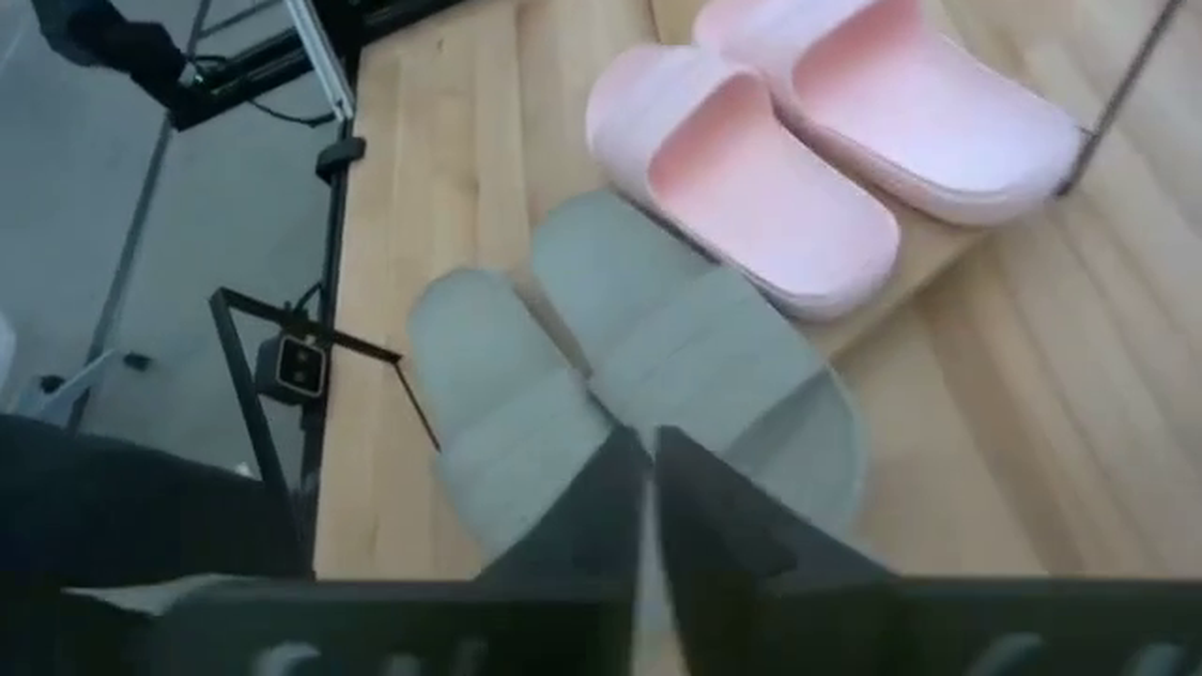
i need the depth for the pink slide at column 695, row 149 -> Roughly 14.6 inches from the viewpoint.
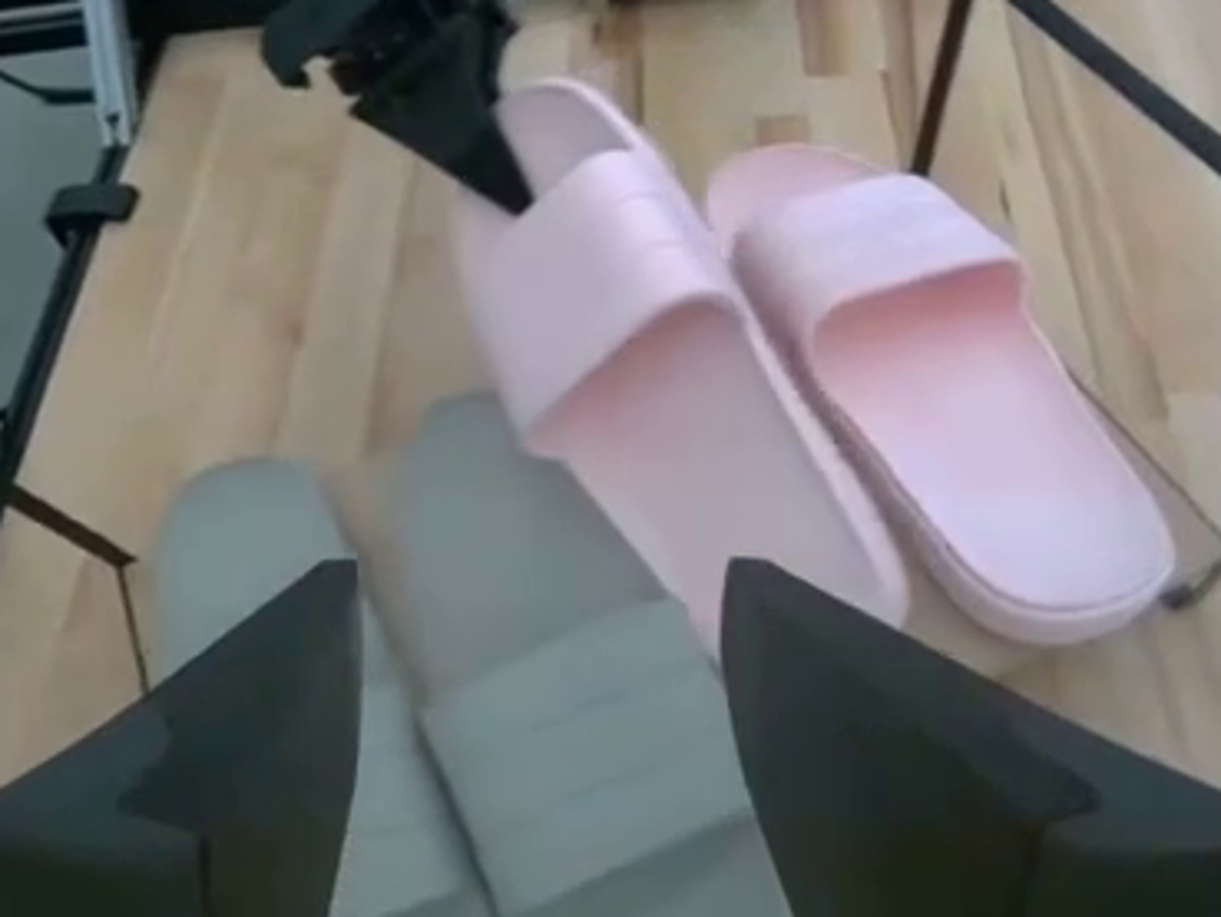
i need the depth for the pink slide at column 878, row 273 -> Roughly 16.6 inches from the viewpoint.
